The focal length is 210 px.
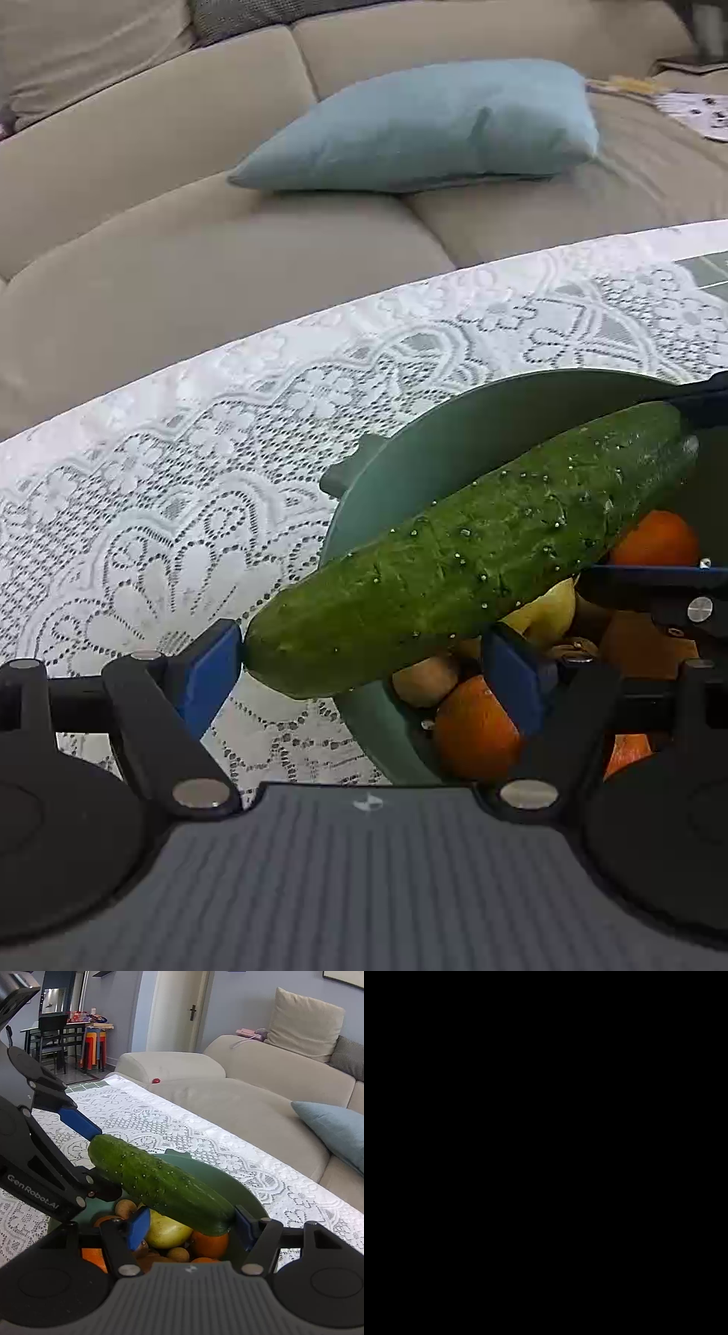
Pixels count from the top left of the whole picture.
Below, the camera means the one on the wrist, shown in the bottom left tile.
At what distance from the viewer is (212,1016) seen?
143.1 centimetres

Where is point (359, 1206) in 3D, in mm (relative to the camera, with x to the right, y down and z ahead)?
(401, 120, 336)

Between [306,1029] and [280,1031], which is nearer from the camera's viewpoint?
[306,1029]

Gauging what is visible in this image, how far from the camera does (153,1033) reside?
7.709 ft

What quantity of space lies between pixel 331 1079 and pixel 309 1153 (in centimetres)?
68.1

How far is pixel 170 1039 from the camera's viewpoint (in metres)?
2.591

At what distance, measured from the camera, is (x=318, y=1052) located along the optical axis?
908 mm

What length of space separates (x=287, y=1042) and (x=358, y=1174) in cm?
93.8

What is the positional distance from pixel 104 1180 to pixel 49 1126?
0.388 m

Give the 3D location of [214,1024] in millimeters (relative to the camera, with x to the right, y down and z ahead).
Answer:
(252, -1023, 1439)

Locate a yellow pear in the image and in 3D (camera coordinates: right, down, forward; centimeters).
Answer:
(166, 1231), at (-1.5, 7.6, 19.2)

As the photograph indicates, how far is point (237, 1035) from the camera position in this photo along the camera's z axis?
1275 mm

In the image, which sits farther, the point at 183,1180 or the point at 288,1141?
the point at 288,1141

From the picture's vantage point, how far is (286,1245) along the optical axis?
0.260 ft

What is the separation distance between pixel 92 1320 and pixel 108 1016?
10.475 feet

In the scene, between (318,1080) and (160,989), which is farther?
(160,989)

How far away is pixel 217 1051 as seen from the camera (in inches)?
50.10

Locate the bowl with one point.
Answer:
(223,1178)

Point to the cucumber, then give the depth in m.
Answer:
(161, 1187), 0.133 m

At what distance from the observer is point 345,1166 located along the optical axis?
0.461 metres
